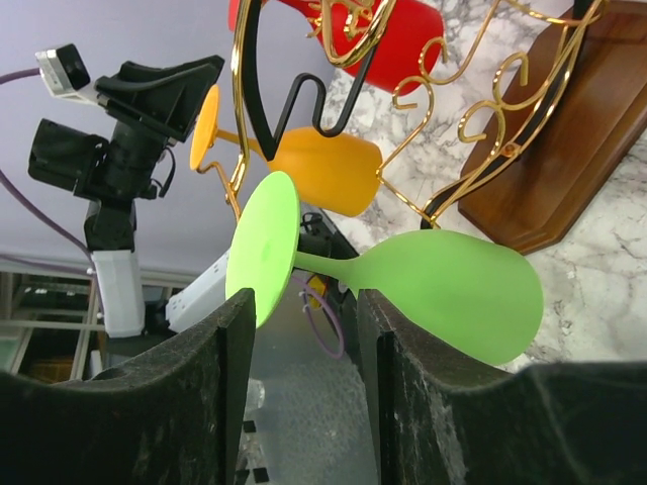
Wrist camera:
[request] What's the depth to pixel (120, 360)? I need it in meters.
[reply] ~0.616 m
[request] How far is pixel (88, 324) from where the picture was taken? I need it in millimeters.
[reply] ~2336 mm
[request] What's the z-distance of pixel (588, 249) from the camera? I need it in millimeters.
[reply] ~315 mm
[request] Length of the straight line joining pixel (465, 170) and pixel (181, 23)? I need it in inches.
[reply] ~22.8 in
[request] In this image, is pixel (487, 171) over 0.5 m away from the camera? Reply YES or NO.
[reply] NO
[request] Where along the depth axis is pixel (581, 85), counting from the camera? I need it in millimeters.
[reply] ~324 mm
